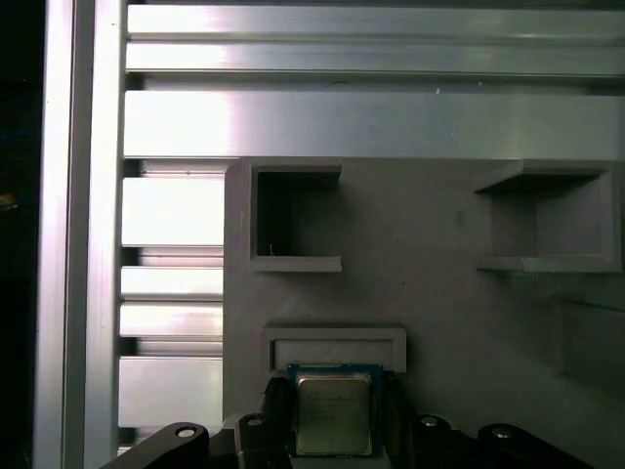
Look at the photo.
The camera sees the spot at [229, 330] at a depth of 16.5 cm.
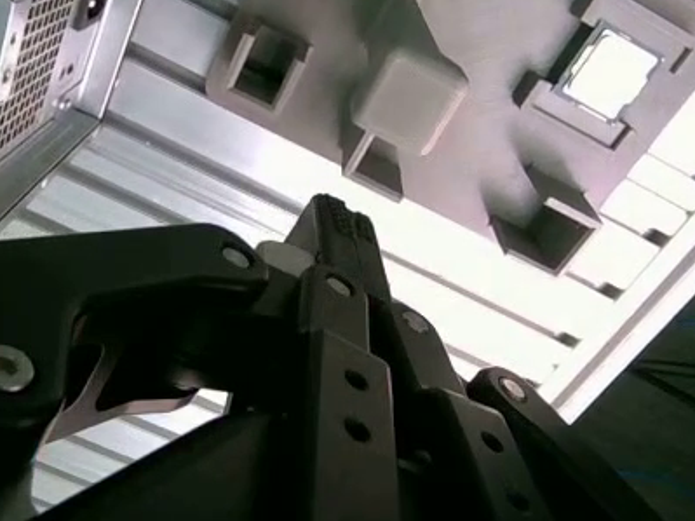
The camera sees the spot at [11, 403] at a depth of 6.7 cm.
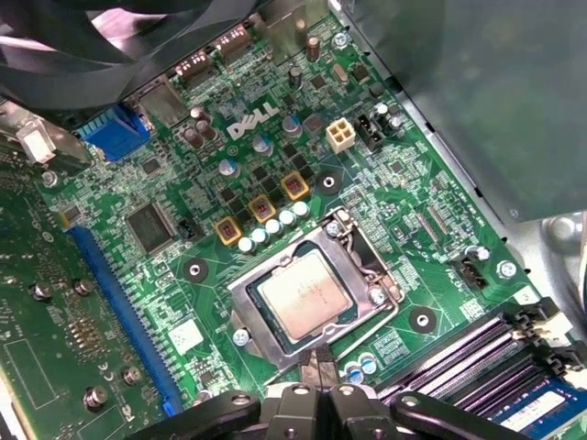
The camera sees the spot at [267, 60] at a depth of 18.1 cm.
